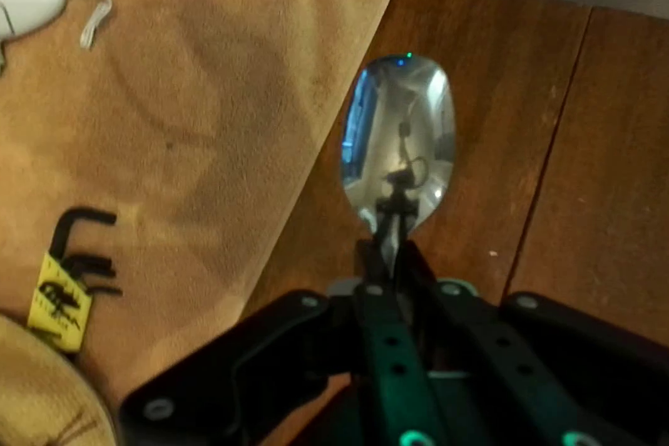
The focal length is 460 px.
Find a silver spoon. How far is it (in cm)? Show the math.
Location: (398, 143)
Edge pixels: (342, 150), (451, 172)
Span in the image = √((451 - 342)² + (172 - 150)²) = 111 px
Real span ≈ 4.1 cm
Depth = focal length × real span / span in the image = 460 × 4.1 / 111 = 17.0 cm
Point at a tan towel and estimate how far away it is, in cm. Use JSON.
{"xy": [161, 128], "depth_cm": 39.1}
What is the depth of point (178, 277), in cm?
37.9
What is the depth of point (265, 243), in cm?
37.0
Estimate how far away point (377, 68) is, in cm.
16.8
